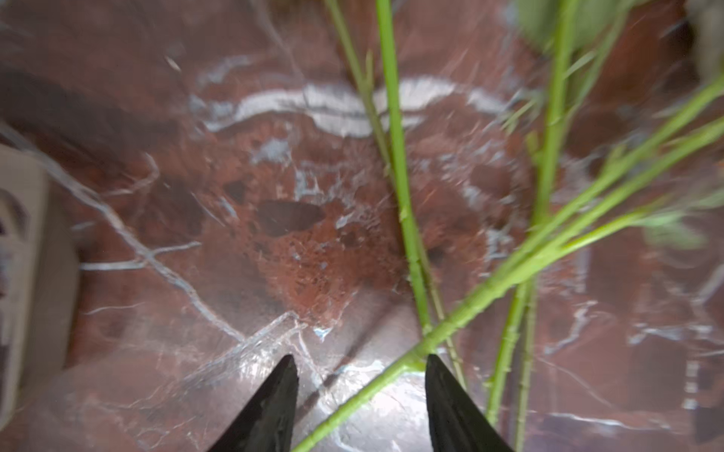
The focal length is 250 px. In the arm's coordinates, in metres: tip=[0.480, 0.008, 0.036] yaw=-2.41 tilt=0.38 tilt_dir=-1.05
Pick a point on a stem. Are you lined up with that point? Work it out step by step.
Stem: at (489, 289)
Spot straight below the gripper: (354, 338)
Offset right in the picture: about 0.063 m
Offset up in the picture: about 0.020 m
Picture right, in the arm's axes = (cos(yaw), sin(yaw)) = (cos(-2.41), sin(-2.41)) = (-0.744, -0.668)
Picture up, in the arm's axes = (-sin(yaw), cos(yaw)) = (0.668, -0.744)
Move = offset right * picture right + offset up * picture up = 0.063 * (-0.744, -0.668) + 0.020 * (0.668, -0.744) = (-0.034, -0.057) m
Goal = tip + move = (0.480, 0.008) + (-0.034, -0.057) = (0.446, -0.049) m
Length of the move = sqrt((-0.034)^2 + (-0.057)^2) = 0.066 m
Lined up (within 0.02 m)? 0.066 >= 0.02, so no
